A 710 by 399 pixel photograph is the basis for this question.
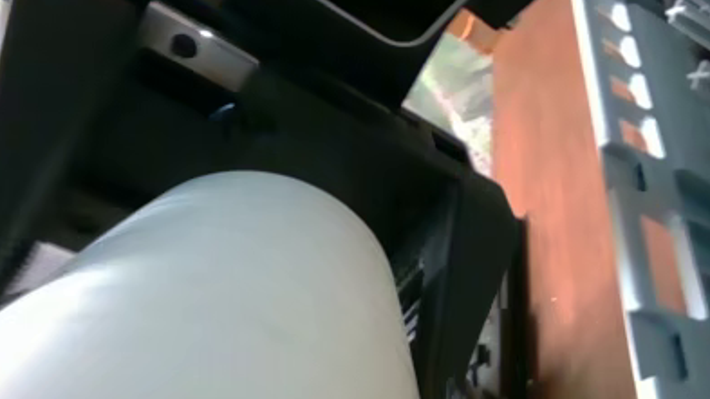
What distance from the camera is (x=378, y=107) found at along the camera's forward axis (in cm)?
14.0

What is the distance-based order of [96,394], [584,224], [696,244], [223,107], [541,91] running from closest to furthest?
[96,394]
[223,107]
[696,244]
[584,224]
[541,91]

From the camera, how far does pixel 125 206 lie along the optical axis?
138 millimetres

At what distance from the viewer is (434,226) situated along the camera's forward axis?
13.6 centimetres

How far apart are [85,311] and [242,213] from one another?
0.033 m

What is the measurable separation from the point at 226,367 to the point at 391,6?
0.083 meters

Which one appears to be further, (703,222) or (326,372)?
(703,222)

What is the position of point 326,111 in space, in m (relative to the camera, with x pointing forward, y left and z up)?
(0.131, 0.006, 0.019)

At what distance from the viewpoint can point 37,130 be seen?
10.0 cm

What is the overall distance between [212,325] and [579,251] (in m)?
0.413

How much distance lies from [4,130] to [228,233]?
40 mm

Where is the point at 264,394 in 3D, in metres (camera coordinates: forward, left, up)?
(0.062, 0.009, -0.020)

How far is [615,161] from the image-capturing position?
27.8cm

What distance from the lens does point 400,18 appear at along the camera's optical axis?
0.400 feet

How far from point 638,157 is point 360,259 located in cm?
22.3

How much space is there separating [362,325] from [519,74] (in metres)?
0.648

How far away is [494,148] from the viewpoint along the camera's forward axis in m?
0.671

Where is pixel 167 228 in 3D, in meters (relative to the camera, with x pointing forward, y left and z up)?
(0.091, 0.028, -0.004)

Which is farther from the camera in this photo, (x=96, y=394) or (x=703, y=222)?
(x=703, y=222)

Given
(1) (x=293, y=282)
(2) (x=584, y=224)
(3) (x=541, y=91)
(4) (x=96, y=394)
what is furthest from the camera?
(3) (x=541, y=91)

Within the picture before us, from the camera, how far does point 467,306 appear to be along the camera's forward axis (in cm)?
12.2

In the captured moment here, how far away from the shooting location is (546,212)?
0.504m

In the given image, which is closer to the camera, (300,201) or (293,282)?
(293,282)
